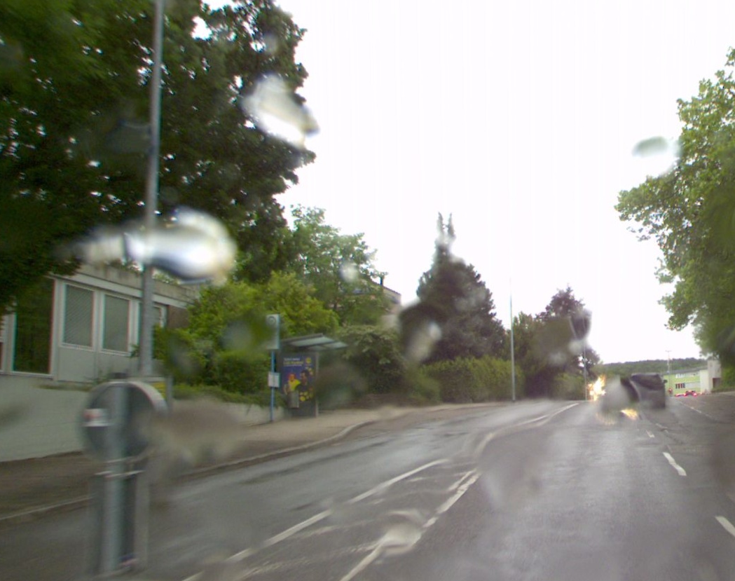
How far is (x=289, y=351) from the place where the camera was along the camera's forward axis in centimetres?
2837

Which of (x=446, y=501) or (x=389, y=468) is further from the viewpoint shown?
(x=389, y=468)

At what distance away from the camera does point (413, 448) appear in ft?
49.1

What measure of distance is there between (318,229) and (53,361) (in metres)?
18.1

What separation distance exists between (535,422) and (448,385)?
2345cm

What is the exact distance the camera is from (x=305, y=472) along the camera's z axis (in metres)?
11.9

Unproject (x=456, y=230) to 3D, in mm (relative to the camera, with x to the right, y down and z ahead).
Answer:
(6639, -4230, 49745)

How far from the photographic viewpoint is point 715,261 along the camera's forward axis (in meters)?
22.3

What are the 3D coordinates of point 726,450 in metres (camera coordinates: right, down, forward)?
(6.65, 2.93, 11.33)

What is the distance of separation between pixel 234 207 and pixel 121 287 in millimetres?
11627

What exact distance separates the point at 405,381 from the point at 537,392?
32.8 m

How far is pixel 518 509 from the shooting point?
284 inches

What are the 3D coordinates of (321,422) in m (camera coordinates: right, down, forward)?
(-1.30, 4.28, 23.11)

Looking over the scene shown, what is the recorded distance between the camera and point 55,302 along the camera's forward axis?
23682 millimetres

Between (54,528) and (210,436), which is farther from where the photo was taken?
(210,436)

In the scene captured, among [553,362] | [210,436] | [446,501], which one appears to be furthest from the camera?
[553,362]

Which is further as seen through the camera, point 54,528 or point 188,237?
point 188,237

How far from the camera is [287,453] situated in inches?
589

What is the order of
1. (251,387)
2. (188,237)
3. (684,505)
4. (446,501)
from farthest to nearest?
(251,387)
(188,237)
(446,501)
(684,505)

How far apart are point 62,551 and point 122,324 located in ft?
64.8

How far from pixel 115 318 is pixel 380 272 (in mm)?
16295

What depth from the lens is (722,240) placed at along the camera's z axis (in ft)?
74.6

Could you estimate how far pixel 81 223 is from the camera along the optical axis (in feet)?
50.3
